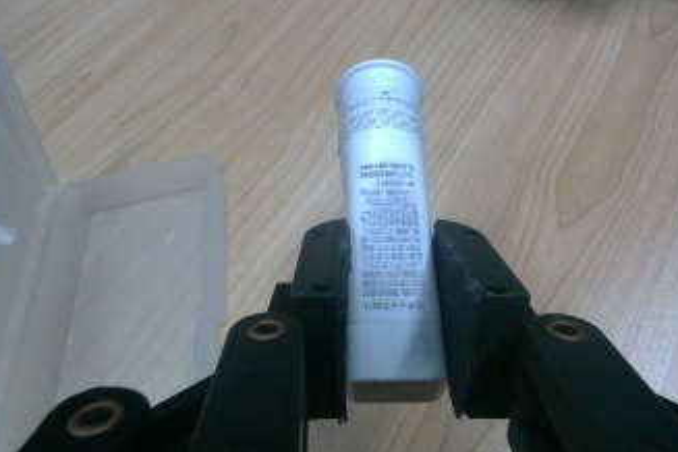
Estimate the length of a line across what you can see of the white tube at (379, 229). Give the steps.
True size ~ 1.9 cm
Opposite edges: (349, 231), (432, 228)
Size in the image = sqrt((432 - 349)**2 + (231 - 228)**2) = 83 px
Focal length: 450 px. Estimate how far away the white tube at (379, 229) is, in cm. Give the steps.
Depth = focal length * true size / size in the image = 450 * 1.9 / 83 = 10.3 cm
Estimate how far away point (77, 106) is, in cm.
26.1
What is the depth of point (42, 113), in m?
0.26
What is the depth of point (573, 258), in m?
0.17
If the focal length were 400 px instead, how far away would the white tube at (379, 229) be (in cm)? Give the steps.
Depth = focal length * true size / size in the image = 400 * 1.9 / 83 = 9.2 cm
